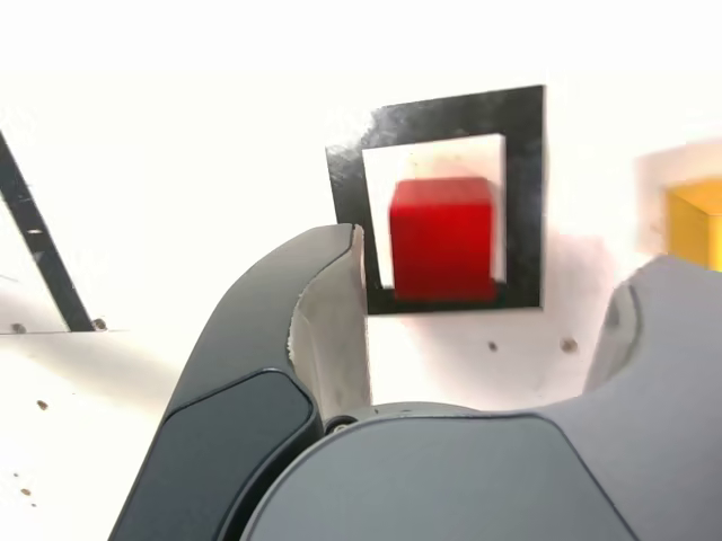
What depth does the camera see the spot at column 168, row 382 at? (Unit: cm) Looks like 28.8 cm.
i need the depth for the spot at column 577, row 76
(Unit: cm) It's 17.5 cm away.
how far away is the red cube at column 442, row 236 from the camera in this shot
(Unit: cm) Its depth is about 17.3 cm.
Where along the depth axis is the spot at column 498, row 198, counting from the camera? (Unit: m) Its depth is about 0.201 m.
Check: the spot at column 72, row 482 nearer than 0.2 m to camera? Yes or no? No
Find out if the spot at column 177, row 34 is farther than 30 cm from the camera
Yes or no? No
